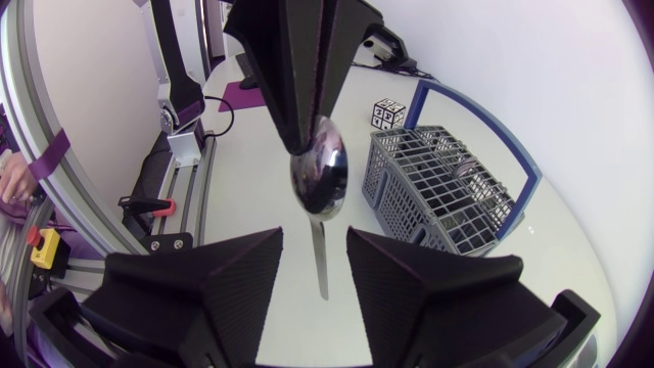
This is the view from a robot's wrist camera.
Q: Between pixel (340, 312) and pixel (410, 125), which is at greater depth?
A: pixel (410, 125)
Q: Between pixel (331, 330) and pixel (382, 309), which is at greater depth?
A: pixel (331, 330)
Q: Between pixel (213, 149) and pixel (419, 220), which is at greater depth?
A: pixel (213, 149)
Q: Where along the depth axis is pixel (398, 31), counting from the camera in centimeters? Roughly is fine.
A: 109
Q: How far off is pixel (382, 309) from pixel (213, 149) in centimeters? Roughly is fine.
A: 48
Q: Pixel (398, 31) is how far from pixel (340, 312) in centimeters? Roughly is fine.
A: 136
